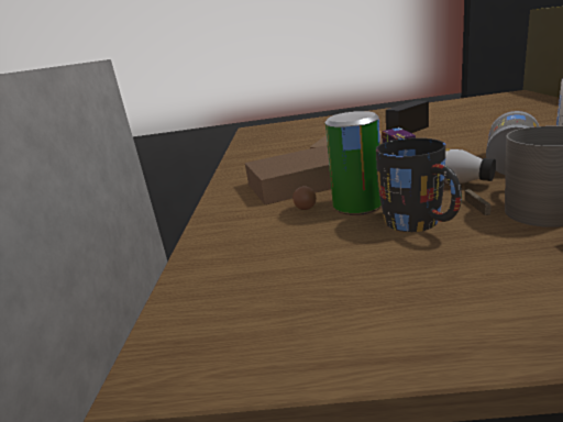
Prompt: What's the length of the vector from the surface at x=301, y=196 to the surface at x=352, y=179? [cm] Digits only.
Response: 7.6

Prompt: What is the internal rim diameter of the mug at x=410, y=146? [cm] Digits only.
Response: 7.1

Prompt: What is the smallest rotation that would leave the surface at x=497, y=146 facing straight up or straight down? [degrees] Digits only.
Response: 90

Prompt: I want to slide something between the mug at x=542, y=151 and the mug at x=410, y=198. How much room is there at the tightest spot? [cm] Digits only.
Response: 6.5

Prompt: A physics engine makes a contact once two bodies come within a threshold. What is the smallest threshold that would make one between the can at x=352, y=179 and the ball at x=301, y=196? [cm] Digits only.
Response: 2.2

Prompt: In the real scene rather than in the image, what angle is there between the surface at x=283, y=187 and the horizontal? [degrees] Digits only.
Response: 90

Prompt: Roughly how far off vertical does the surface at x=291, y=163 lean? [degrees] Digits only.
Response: 90

